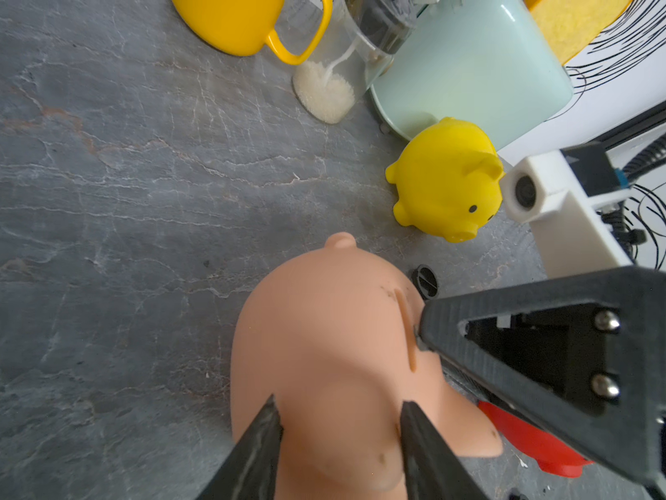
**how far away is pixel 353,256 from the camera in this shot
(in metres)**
It's roughly 0.139m from the lens.

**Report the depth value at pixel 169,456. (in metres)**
That's 0.138m.

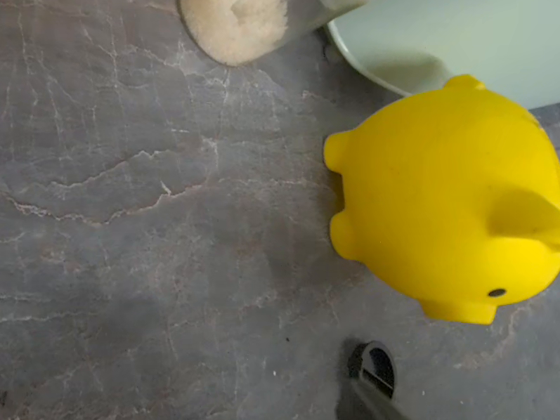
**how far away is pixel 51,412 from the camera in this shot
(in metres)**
It's roughly 0.176m from the lens.

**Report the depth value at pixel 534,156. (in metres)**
That's 0.275m.

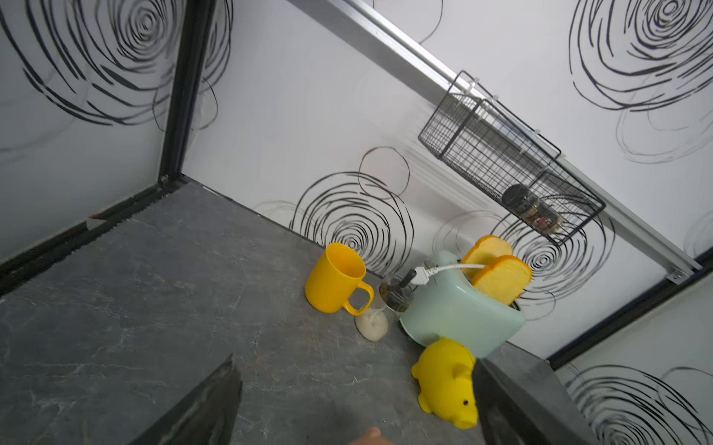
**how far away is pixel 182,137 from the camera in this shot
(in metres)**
It's roughly 0.510m from the lens.

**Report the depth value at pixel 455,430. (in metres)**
That's 0.417m.

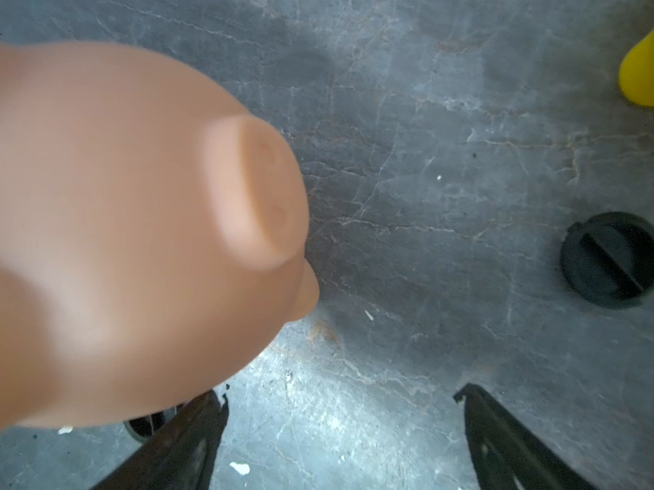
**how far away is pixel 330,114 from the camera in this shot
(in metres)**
It's roughly 0.144m from the lens.

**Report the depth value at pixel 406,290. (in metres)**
That's 0.133m.

